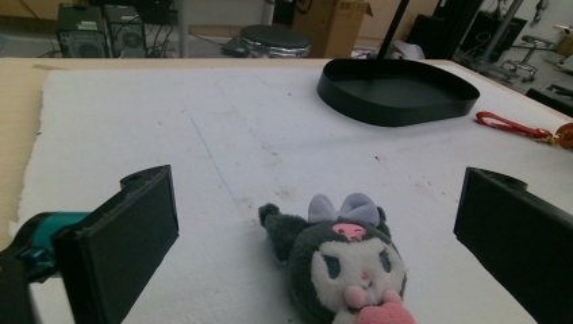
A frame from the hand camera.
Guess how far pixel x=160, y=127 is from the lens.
approximately 11.5 inches
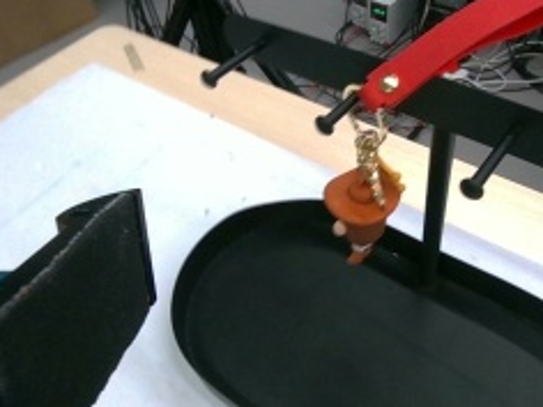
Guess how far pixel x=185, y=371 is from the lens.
approximately 13.4 inches
